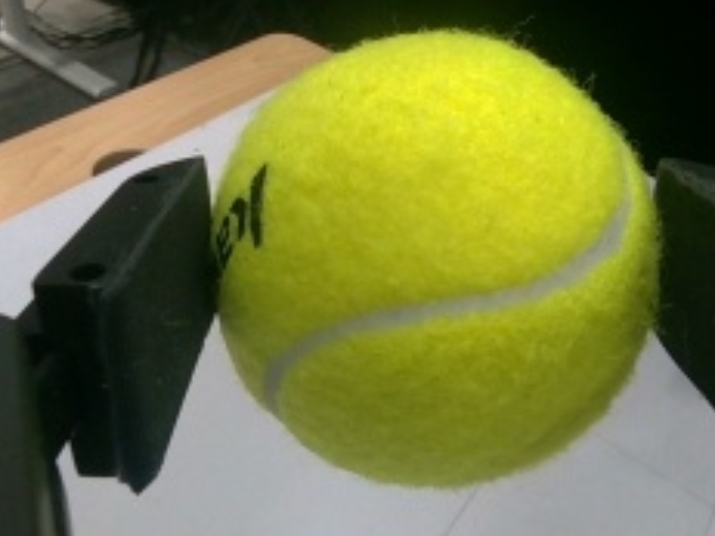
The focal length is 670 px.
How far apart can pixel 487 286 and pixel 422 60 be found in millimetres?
32

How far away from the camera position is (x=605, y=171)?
0.090m

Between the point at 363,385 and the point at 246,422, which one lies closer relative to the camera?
the point at 363,385

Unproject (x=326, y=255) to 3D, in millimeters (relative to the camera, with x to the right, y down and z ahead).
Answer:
(-4, -2, 88)

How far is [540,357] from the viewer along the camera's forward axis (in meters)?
0.086

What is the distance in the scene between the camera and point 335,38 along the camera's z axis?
1528mm

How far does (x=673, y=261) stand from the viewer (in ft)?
0.335

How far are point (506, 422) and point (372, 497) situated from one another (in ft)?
0.709

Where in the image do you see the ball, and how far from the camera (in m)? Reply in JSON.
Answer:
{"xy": [434, 255], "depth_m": 0.083}

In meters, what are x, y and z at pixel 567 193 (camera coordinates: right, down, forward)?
(0.027, -0.010, 0.086)

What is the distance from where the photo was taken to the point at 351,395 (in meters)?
0.091

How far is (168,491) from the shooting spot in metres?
0.282

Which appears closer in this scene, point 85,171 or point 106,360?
point 106,360

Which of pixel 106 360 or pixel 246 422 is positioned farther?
pixel 246 422

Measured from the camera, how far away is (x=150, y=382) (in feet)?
0.281

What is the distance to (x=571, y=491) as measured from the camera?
0.994 feet

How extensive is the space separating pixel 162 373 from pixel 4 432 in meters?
0.029

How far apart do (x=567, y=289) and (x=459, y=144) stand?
2.3 cm
